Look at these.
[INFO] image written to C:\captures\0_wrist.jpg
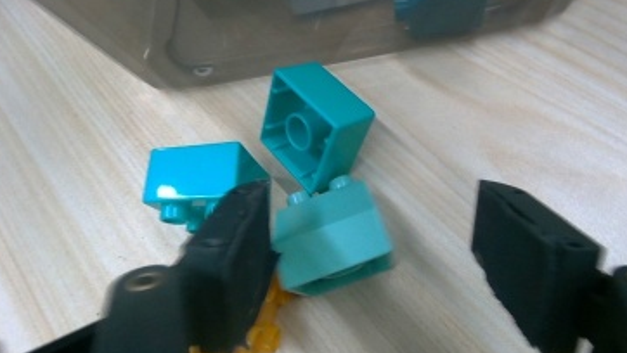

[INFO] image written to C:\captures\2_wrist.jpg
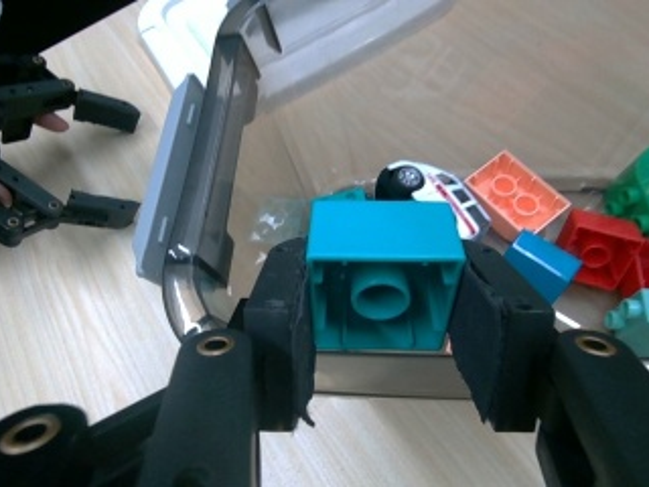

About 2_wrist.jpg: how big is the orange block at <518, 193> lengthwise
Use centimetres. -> 4.9
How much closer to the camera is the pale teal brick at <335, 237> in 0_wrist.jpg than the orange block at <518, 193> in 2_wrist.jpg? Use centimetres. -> 13.9
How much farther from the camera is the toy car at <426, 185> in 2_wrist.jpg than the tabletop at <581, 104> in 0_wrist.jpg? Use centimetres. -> 8.7
